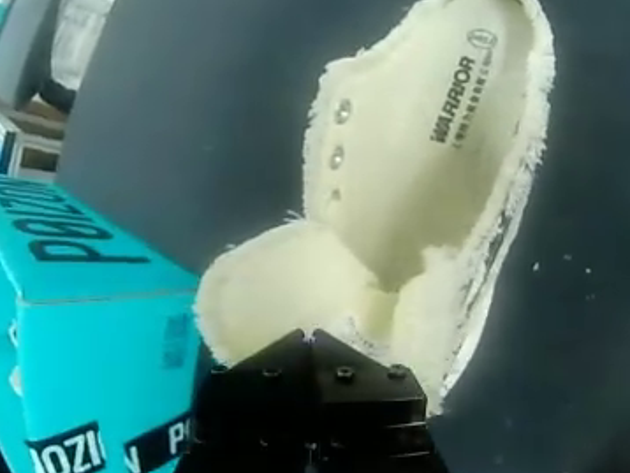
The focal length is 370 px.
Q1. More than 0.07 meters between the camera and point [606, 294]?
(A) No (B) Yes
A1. B

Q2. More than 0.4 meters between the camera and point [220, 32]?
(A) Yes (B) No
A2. B

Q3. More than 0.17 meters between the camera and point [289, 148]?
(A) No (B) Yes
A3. B

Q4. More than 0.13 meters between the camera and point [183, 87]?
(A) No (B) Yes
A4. B

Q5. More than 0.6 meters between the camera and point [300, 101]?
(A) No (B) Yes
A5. A

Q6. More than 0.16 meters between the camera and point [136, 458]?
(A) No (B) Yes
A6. B

